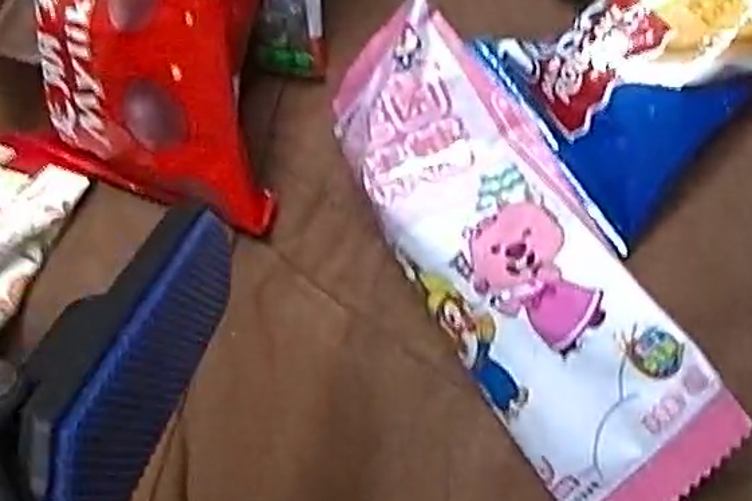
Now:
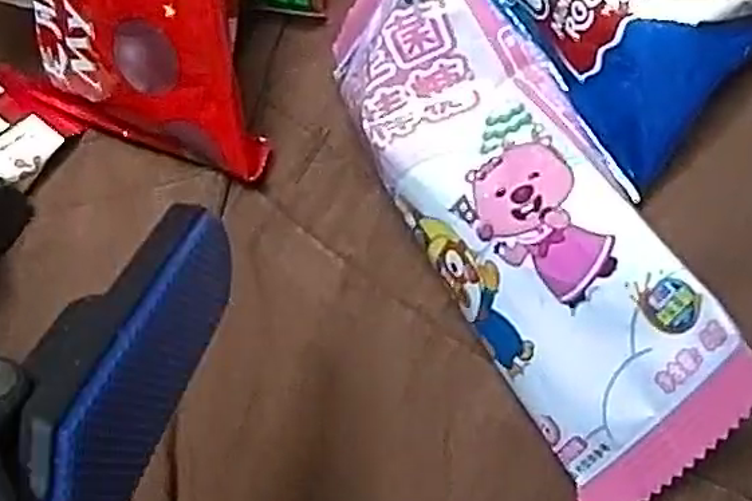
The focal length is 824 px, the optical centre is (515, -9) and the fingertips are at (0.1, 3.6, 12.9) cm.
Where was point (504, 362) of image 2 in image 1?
[501, 406]
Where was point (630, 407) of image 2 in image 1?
[619, 448]
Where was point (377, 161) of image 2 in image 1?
[378, 217]
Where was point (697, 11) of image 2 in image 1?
[680, 75]
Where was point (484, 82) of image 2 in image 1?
[479, 142]
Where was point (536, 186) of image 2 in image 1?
[529, 243]
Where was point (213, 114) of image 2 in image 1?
[220, 170]
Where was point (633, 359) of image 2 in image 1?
[621, 403]
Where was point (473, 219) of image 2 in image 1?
[470, 273]
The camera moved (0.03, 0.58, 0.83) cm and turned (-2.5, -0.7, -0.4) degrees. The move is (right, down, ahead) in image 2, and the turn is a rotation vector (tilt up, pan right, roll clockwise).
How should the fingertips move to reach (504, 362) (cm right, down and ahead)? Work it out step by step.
Match in image 1: (501, 406)
Lens distortion: too large to triangulate
Depth ~ 13.0 cm
Right of the camera ~ -0.2 cm
Down from the camera ~ 6.3 cm
Offset = (right, down, depth) - fingertips = (-0.2, 6.3, 13.0) - (0.1, 3.6, 12.9) = (-0.3, 2.7, 0.1) cm
Is that point where the fingertips would close? no
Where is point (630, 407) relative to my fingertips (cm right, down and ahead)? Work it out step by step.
Match in image 1: (619, 448)
Lens distortion: too large to triangulate
Depth ~ 11.5 cm
Right of the camera ~ 1.8 cm
Down from the camera ~ 6.4 cm
Offset = (right, down, depth) - fingertips = (1.8, 6.4, 11.5) - (0.1, 3.6, 12.9) = (1.7, 2.8, -1.4) cm
Is that point where the fingertips would close? no
